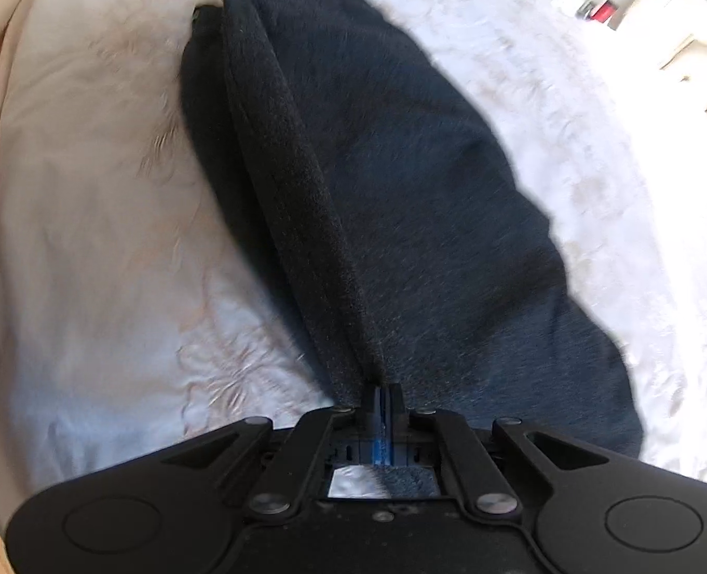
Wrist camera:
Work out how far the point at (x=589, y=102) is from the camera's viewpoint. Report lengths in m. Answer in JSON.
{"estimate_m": 0.481}
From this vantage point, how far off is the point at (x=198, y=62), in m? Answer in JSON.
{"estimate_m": 0.241}
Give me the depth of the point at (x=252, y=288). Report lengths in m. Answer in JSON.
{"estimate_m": 0.195}
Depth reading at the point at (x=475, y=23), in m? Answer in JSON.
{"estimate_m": 0.451}
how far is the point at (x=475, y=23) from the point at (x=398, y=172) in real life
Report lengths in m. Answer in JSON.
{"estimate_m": 0.410}
